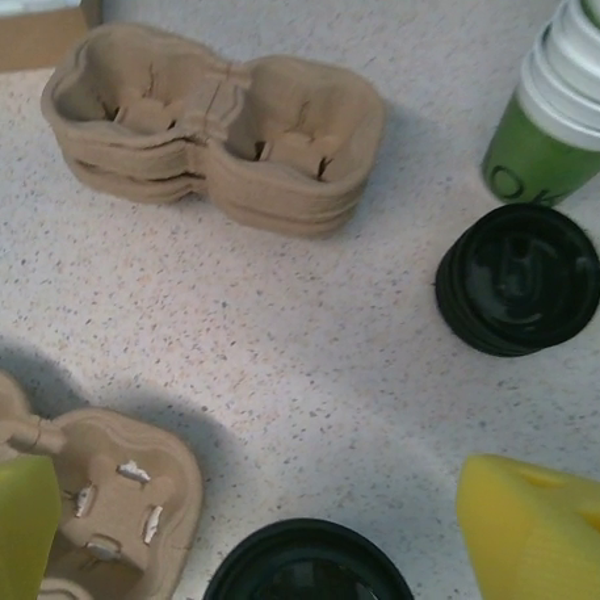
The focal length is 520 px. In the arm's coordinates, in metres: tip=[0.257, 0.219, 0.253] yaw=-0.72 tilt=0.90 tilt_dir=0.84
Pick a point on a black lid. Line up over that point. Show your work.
Black lid: at (297, 559)
Where the gripper would land: (254, 517)
Offset right in the image ≈ 0.016 m
Offset up in the image ≈ -0.019 m
Image right, in the arm's axes = (cos(yaw), sin(yaw)) = (cos(-0.72), sin(-0.72)) = (0.752, -0.659)
Image up, in the arm's axes = (-sin(yaw), cos(yaw)) = (0.659, 0.752)
Move = offset right × image right + offset up × image up = 0.016 × (0.752, -0.659) + (-0.019) × (0.659, 0.752) = (0.000, -0.025) m
Target = tip + move = (0.257, 0.219) + (0.000, -0.025) = (0.257, 0.194) m
Length of the move = √(0.000² + (-0.025)²) = 0.025 m
Lined up to begin with (within 0.02 m)? 0.025 ≥ 0.02, so no
